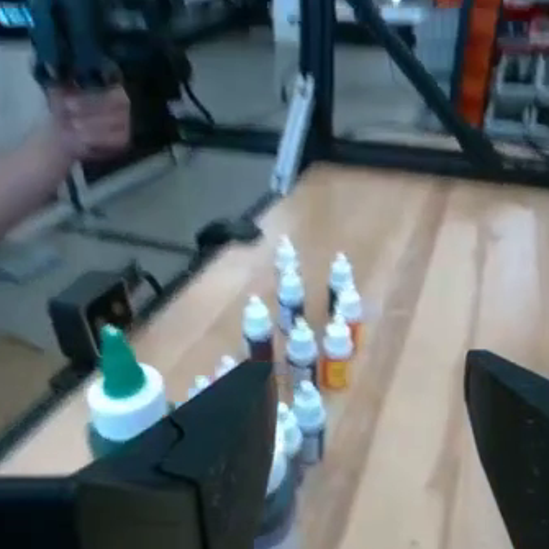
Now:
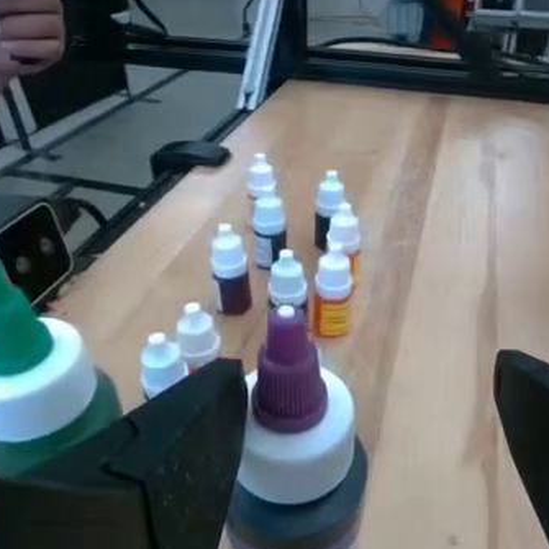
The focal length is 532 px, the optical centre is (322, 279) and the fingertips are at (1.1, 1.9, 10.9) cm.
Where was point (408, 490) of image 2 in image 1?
[384, 506]
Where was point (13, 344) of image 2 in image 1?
[125, 378]
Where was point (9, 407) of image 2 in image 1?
[120, 418]
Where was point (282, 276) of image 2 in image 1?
[298, 339]
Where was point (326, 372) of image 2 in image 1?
[329, 416]
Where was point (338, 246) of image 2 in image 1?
[342, 318]
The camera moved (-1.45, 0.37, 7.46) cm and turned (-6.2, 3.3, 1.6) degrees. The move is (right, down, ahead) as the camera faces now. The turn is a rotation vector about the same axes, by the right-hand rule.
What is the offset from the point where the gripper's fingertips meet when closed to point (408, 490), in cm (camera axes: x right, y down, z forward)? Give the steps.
Same point in image 1: (384, 506)
Lens distortion: small
Without the rotation = (384, 506) rotated by (6.2, -3.3, -1.6) degrees = (357, 438)
Parallax in y = 438 - 490 = -52 px
Pixels from centre = 438 - 279 = 159 px
Depth = (focal length * move down - pixels from centre * move ahead) / parallax = (532 * 0.37 - 159 * 7.46) / (-52) = (196.84 - 1186.14) / (-52) = -989.3 / (-52) = 19.0 cm
Right of the camera = (x - centre x) * depth / focal length = (408 - 322) * 19.0 / 532 = 3.1 cm
Down from the camera = (y - centre y) * depth / focal length = (490 - 279) * 19.0 / 532 = 7.5 cm
Offset = (right, down, depth) - fingertips = (3.1, 7.5, 19.0) - (1.1, 1.9, 10.9) = (2.0, 5.6, 8.1) cm
Between the fingers? no
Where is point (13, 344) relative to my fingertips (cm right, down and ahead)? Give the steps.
Same point in image 1: (125, 378)
Lens distortion: small
Without the rotation = (125, 378) rotated by (6.2, -3.3, -1.6) degrees = (95, 327)
Parallax in x = 95 - 13 = 82 px
Pixels from centre = 95 - 322 = -227 px
Depth = (focal length * move right - pixels from centre * move ahead) / parallax = (532 * (-1.45) - (-227) * 7.46) / 82 = (-771.4 - (-1693.42)) / 82 = 922.02 / 82 = 11.2 cm
Right of the camera = (x - centre x) * depth / focal length = (13 - 322) * 11.2 / 532 = -6.5 cm
Down from the camera = (y - centre y) * depth / focal length = (344 - 279) * 11.2 / 532 = 1.4 cm
Offset = (right, down, depth) - fingertips = (-6.5, 1.4, 11.2) - (1.1, 1.9, 10.9) = (-7.6, -0.5, 0.3) cm
Between the fingers? no
